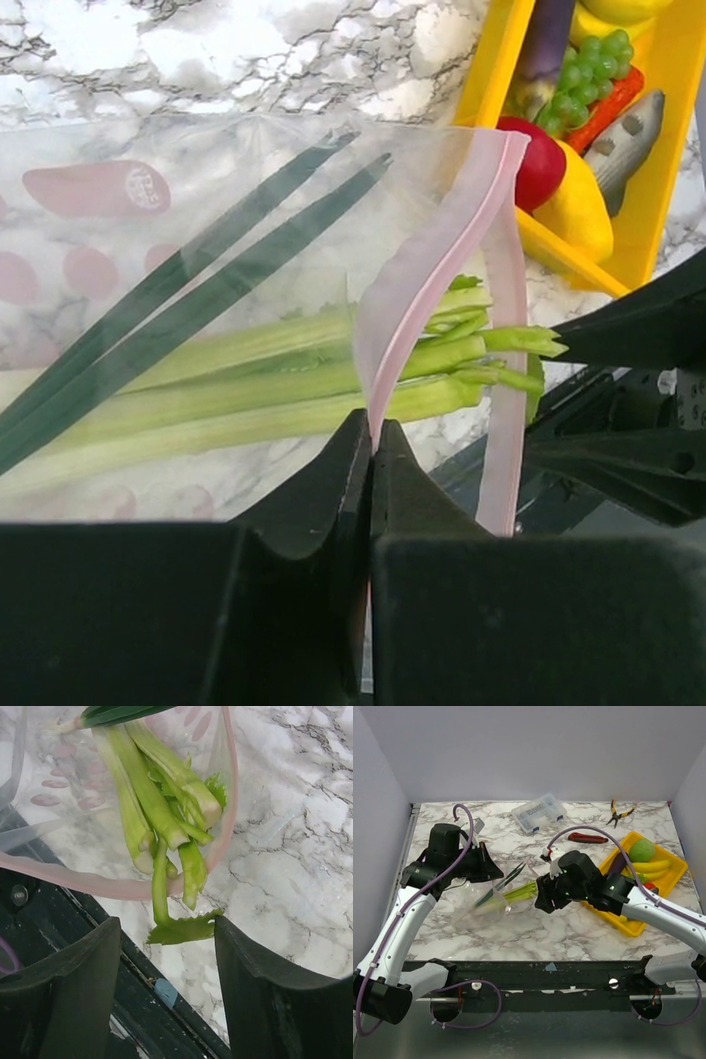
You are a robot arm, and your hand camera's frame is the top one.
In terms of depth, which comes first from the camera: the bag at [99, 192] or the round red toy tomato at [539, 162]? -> The bag is nearer.
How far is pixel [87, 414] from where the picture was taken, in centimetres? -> I'd say 32.0 cm.
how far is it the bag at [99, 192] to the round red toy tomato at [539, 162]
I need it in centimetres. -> Roughly 29.9 cm in a straight line.
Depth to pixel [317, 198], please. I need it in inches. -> Somewhere near 16.3 in.
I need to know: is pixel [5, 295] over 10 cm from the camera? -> Yes
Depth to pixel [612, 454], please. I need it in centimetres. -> It's about 21.6 cm away.
